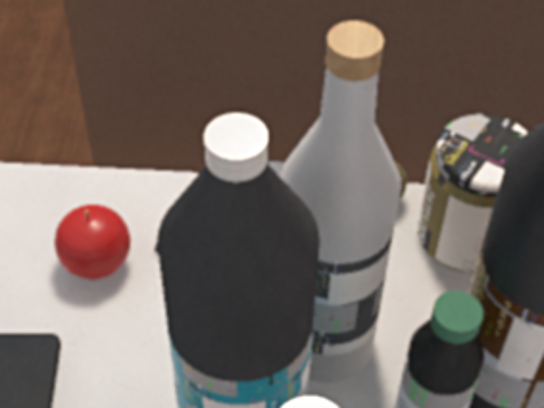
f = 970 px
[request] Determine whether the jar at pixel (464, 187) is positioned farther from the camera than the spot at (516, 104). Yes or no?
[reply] no
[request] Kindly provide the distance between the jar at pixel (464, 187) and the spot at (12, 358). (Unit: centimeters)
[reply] 36.3
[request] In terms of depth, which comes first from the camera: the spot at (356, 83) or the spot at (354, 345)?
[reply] spot at (356, 83)
